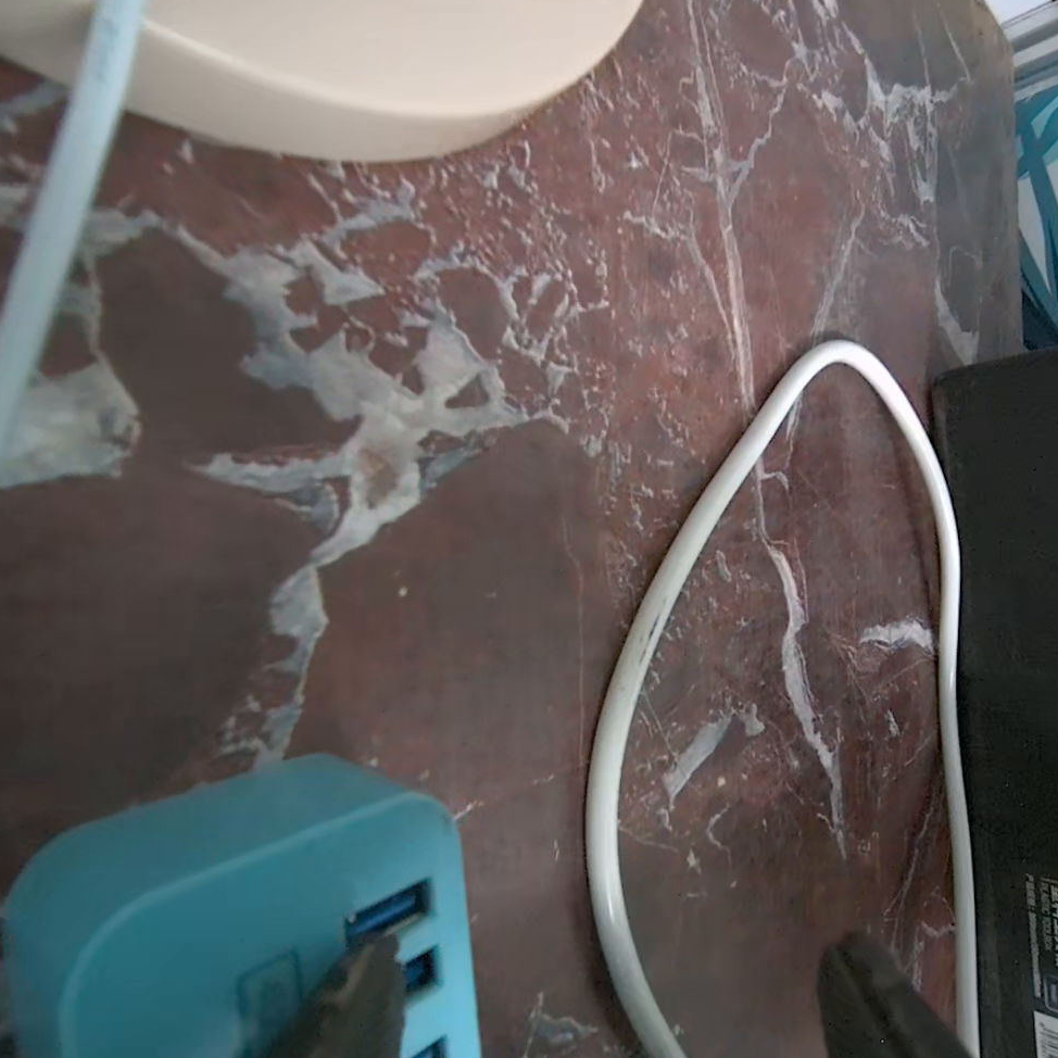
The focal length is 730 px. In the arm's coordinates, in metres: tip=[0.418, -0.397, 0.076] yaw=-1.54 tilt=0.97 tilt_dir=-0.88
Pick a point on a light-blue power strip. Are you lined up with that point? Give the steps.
Light-blue power strip: pixel (179, 920)
Where the gripper would land if lowered straight down: (378, 863)
Offset right in the picture: about -0.044 m
Offset up in the picture: about 0.012 m (as if seen from straight overhead; perspective puts the point's pixel below the landing spot)
Picture right, in the arm's axes = (cos(yaw), sin(yaw)) = (cos(-1.54), sin(-1.54)) = (0.031, -1.000)
Picture up, in the arm's axes = (-sin(yaw), cos(yaw)) = (1.000, 0.031)
Move = offset right * picture right + offset up * picture up = -0.044 * (0.031, -1.000) + 0.012 * (1.000, 0.031) = (0.011, 0.044) m
Target = tip + move = (0.418, -0.397) + (0.011, 0.044) = (0.429, -0.353) m
Distance to move = sqrt(0.011^2 + 0.044^2) = 0.045 m
Lined up (within 0.02 m)? 0.045 >= 0.02, so no
